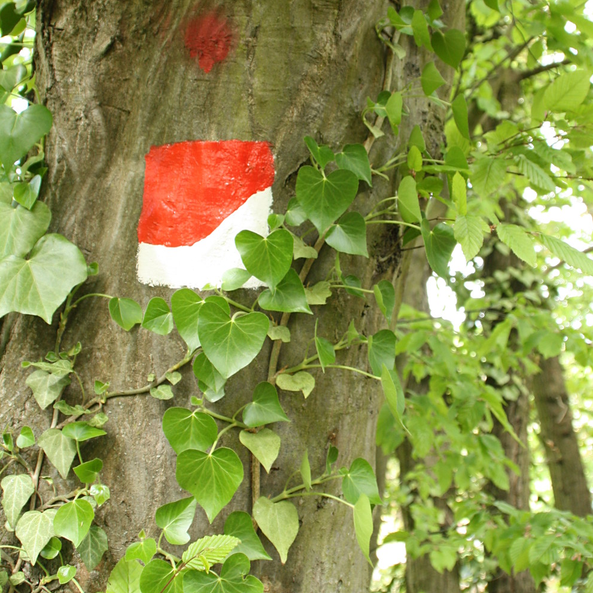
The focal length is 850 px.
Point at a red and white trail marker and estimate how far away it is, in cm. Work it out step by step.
Position in the image: (200, 209)
Opposite edges: (149, 285), (246, 141)
Apparent size = sqrt((246 - 149)^2 + (285 - 141)^2) = 174 px
Actual size ≈ 13.1 cm
Depth = focal length * actual size / apparent size = 850 * 13.1 / 174 = 64.0 cm
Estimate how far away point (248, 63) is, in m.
0.660
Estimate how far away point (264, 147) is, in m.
0.650
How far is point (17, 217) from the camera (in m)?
0.657
